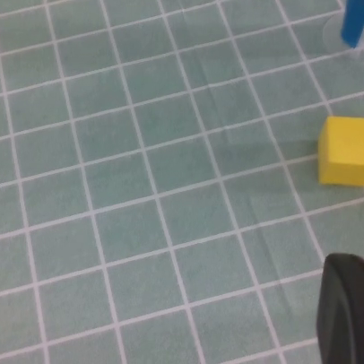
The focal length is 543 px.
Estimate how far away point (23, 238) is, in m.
0.404
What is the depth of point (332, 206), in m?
0.398
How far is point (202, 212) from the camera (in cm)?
40.2
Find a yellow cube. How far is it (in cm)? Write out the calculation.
Location: (351, 151)
Opposite edges: (351, 117), (351, 186)
Apparent span = 186 - 117 = 69 px
True span: about 5.1 cm
Distance from the camera = focal length * true span / apparent span = 543 * 5.1 / 69 = 40.1 cm
